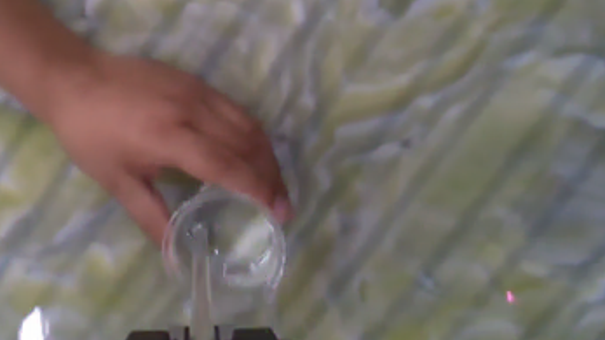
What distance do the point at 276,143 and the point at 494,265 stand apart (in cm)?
17.4

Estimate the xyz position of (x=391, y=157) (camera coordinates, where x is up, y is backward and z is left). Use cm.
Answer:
(0.8, -53.9, -5.9)

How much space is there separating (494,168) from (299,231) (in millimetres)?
137

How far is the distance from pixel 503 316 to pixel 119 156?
0.990 feet

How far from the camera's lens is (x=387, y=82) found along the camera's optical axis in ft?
1.72

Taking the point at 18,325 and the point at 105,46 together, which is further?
the point at 18,325

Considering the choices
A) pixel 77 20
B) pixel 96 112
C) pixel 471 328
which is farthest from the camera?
pixel 471 328

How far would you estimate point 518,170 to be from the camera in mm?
550

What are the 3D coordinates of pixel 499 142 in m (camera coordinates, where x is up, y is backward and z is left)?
(0.019, -0.544, -0.130)

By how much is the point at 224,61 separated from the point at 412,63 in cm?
12.3

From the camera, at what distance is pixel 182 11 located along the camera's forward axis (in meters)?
0.50

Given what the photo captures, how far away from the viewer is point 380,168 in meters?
0.54

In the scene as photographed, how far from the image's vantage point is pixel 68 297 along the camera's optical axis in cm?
54.3

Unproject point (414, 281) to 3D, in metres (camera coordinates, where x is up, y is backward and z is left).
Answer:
(-0.077, -0.565, -0.076)

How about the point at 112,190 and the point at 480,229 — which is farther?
the point at 480,229

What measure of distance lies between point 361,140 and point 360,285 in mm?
103

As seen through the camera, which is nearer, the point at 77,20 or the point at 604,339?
the point at 77,20

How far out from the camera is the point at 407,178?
54.4cm

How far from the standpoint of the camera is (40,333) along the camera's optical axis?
1.796 ft

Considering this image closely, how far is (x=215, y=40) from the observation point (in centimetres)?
50.6

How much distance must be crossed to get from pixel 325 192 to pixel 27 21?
0.747ft

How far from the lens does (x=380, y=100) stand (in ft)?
1.73

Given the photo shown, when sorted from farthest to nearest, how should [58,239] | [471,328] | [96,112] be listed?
[471,328] > [58,239] > [96,112]
